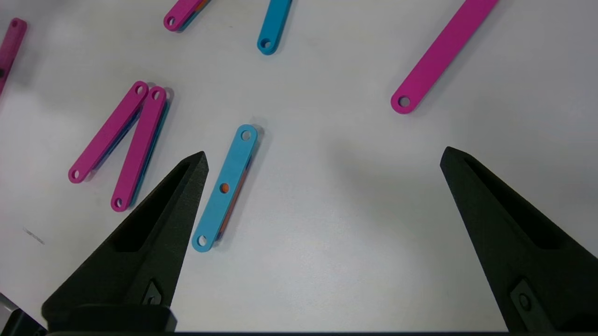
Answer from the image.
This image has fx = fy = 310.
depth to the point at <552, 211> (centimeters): 21.2
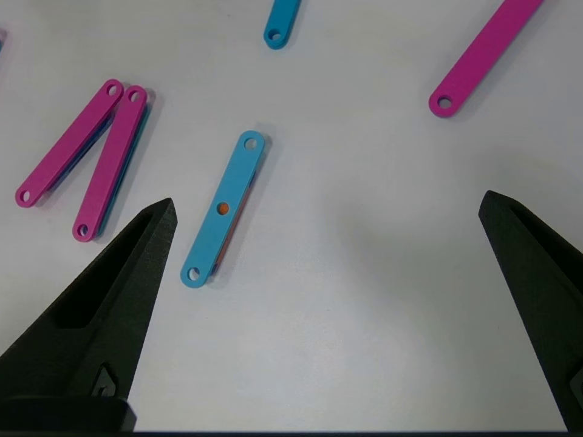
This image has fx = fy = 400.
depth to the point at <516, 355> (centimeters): 23.3
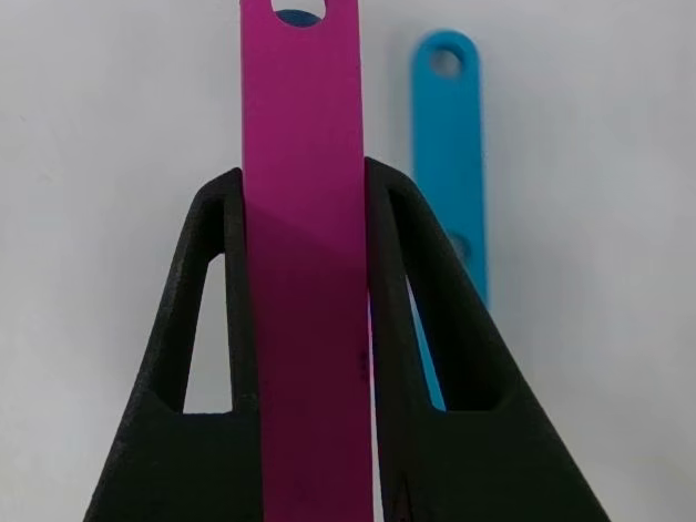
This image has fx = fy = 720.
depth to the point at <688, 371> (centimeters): 19.8
